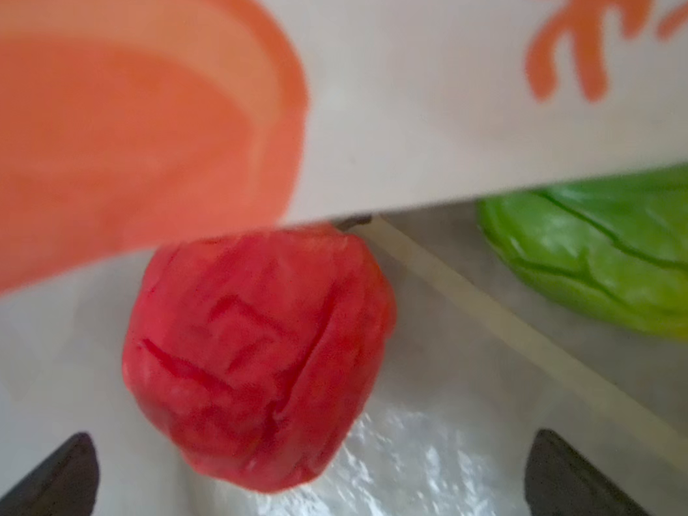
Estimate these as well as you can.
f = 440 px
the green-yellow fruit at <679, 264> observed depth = 0.099 meters
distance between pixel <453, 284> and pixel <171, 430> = 0.091 meters
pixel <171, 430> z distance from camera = 0.106 meters
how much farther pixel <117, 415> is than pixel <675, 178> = 0.072 meters
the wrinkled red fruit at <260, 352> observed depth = 0.104 meters
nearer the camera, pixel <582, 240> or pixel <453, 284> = Pixel <582, 240>
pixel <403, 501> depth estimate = 0.147 meters
